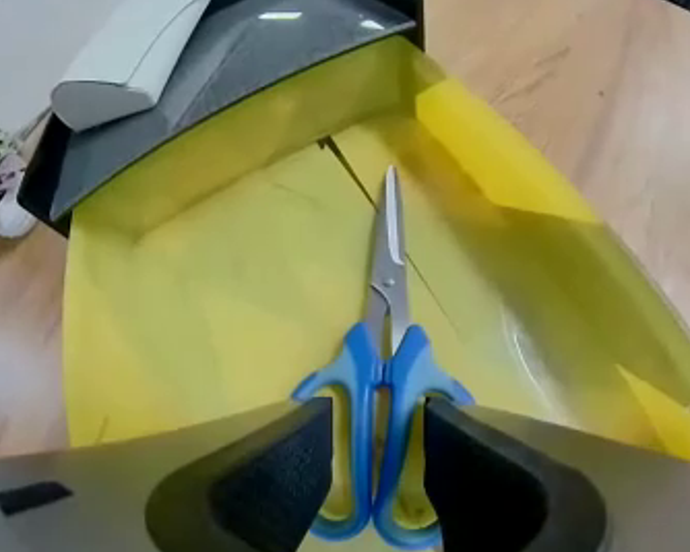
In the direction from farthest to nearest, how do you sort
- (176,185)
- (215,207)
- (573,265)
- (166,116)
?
(215,207) → (176,185) → (166,116) → (573,265)

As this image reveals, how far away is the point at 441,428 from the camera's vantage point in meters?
0.084

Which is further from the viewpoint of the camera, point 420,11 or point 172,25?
point 172,25

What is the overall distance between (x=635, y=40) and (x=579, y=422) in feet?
1.079

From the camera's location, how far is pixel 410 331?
11.2 cm

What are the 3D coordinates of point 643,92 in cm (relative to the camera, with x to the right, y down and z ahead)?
(21.3, -13.0, 14.3)

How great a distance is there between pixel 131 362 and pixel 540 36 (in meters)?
0.358

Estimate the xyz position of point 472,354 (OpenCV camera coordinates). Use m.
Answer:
(0.047, 0.030, 0.111)

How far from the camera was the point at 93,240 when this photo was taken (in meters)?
0.139

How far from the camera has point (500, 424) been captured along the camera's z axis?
7.2 cm

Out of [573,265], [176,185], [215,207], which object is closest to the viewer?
[573,265]

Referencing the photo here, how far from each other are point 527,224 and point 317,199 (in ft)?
0.326

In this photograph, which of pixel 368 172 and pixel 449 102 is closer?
pixel 449 102

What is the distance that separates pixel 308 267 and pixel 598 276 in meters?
0.116

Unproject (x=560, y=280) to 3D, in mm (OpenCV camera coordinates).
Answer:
(83, 3, 105)

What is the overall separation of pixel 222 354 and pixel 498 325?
0.116 meters

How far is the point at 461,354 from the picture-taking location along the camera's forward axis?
0.112 metres

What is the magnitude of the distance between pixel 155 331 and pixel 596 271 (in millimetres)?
189

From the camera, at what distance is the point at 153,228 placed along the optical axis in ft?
0.552

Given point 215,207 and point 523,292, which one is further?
point 215,207

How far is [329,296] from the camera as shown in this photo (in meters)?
0.133

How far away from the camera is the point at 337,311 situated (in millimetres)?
130

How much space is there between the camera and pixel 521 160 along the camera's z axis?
0.340ft
